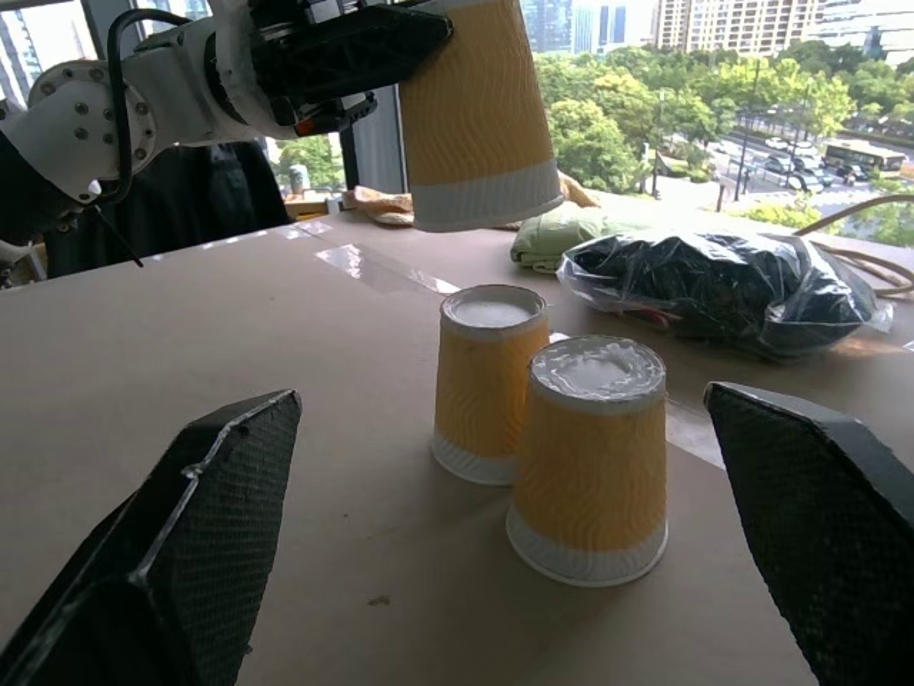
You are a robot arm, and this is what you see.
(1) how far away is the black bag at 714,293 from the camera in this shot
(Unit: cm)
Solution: Approximately 37.2 centimetres.
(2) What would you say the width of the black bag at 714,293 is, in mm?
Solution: Approximately 76 millimetres.
